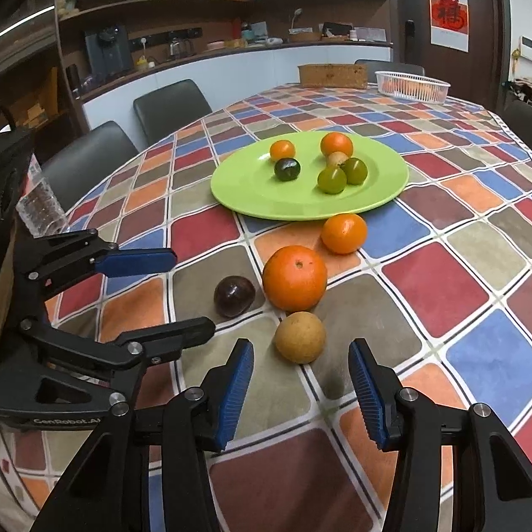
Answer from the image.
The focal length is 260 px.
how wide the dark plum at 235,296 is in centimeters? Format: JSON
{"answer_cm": 2.6}

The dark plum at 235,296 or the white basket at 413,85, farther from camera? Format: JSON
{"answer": "white basket"}

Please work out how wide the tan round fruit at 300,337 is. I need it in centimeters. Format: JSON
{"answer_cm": 2.7}

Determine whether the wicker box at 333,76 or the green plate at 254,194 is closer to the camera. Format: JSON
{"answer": "green plate"}

